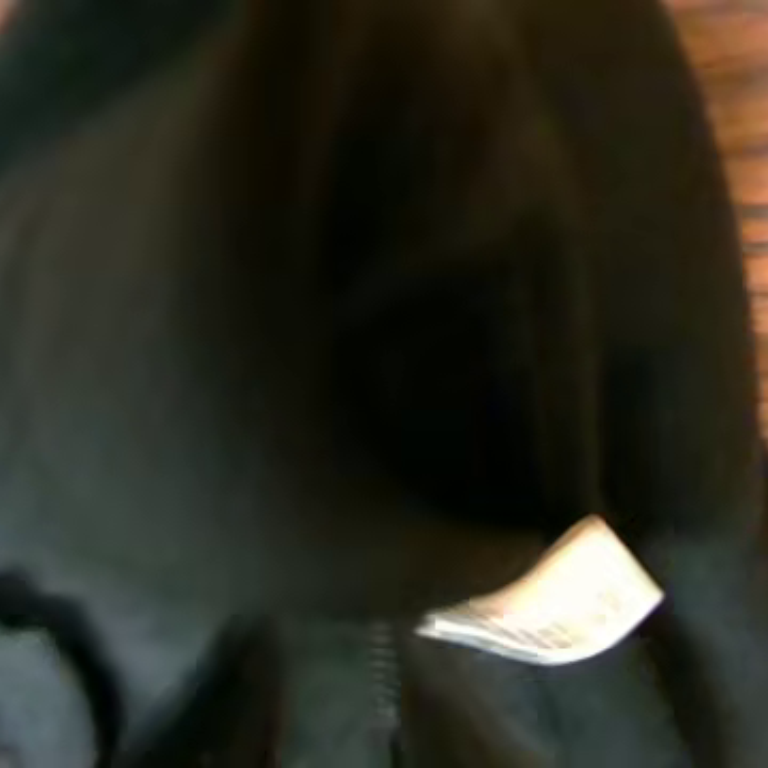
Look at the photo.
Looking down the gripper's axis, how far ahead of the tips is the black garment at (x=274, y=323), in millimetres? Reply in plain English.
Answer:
Along the gripper's pointing direction, the black garment at (x=274, y=323) lies ahead of the fingertips by 28 millimetres.
